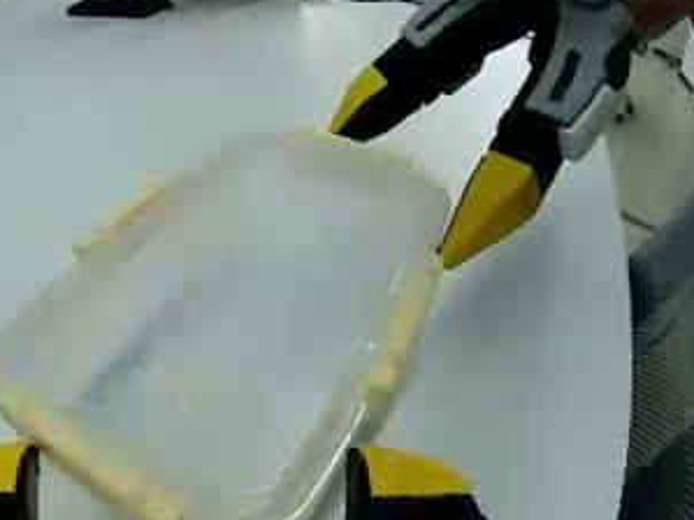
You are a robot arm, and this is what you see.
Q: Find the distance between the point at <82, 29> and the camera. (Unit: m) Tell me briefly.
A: The distance between the lens and the point at <82, 29> is 0.552 meters.
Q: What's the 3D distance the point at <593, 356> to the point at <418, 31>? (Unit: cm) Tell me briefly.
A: The distance from the point at <593, 356> to the point at <418, 31> is 19.3 centimeters.
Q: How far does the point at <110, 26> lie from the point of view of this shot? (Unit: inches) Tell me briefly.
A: The depth of the point at <110, 26> is 21.9 inches.
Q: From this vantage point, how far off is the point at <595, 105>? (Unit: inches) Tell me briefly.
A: The point at <595, 105> appears at a camera distance of 6.3 inches.
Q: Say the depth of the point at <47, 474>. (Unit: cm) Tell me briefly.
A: The range from the camera to the point at <47, 474> is 15.3 centimeters.
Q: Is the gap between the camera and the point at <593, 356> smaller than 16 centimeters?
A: No
